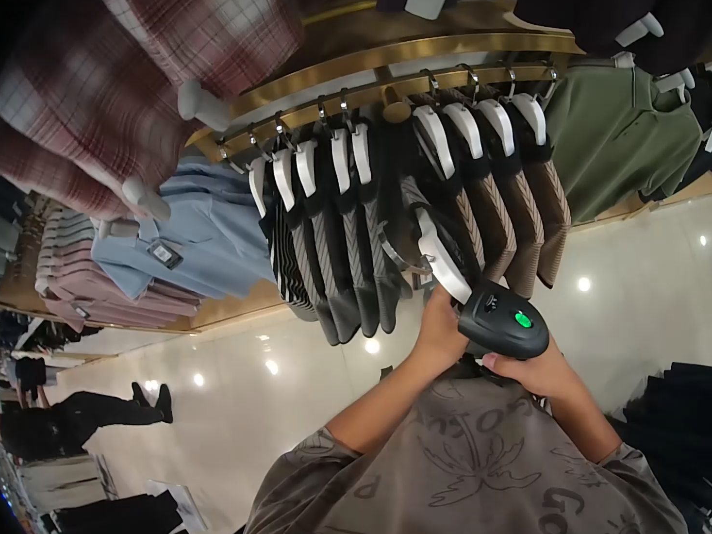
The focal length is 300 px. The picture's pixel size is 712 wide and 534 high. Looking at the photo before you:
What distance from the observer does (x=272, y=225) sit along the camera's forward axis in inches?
21.49

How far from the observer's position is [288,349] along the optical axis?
5.483 ft

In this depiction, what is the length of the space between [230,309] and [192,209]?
121.6 cm

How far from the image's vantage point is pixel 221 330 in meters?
1.645

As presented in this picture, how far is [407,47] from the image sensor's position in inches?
10.79

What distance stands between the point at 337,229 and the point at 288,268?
0.129 m

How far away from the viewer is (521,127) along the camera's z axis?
19.53 inches

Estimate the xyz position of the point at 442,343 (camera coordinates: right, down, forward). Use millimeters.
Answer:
(96, 87, 319)

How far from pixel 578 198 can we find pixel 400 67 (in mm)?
689

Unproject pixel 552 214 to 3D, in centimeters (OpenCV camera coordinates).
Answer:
(38.3, -11.0, 49.0)

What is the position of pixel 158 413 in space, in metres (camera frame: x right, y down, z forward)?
(-1.583, 1.065, 1.713)

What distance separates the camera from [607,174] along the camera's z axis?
585 mm

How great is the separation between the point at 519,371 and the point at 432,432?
122mm

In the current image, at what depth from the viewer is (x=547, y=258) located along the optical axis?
55.9 centimetres

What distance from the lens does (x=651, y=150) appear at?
0.416 meters

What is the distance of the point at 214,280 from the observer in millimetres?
954
